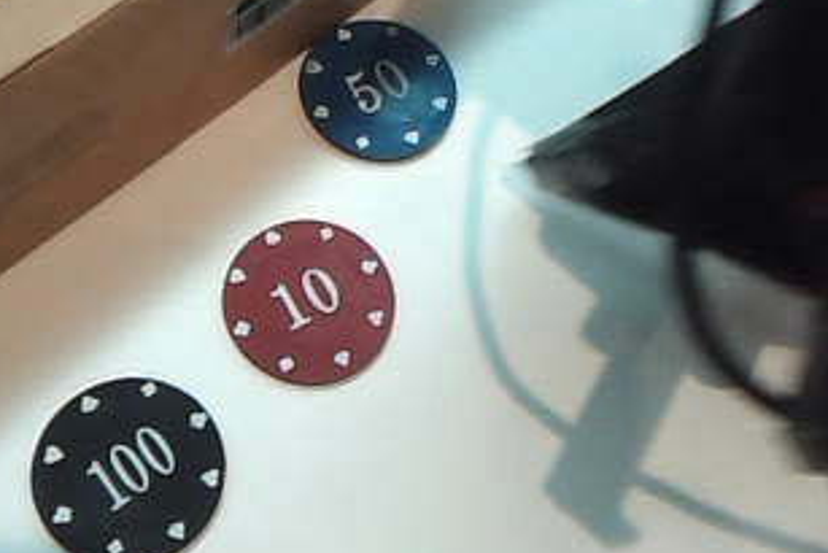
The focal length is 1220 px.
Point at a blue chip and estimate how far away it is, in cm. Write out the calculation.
Position in the image: (376, 87)
Opposite edges: (300, 90), (454, 90)
Apparent size = 454 - 300 = 154 px
True size ≈ 3.8 cm
Distance from the camera = focal length * true size / apparent size = 1220 * 3.8 / 154 = 30.1 cm
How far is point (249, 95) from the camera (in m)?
0.29
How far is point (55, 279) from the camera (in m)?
0.27
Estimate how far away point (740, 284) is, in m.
0.29
